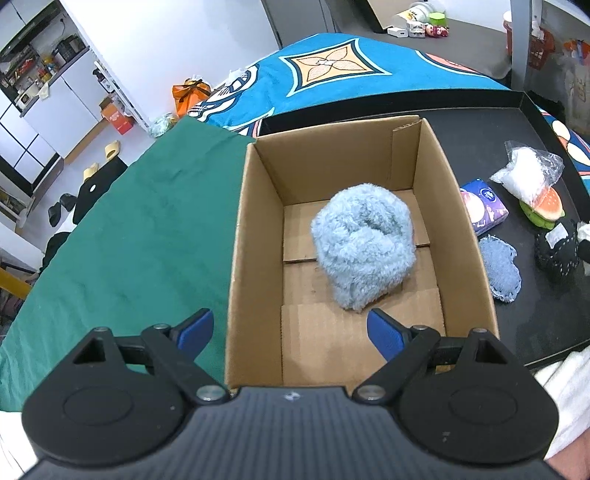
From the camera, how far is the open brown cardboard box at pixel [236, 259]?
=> About 17.4 cm.
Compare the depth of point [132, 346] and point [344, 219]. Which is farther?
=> Point [344, 219].
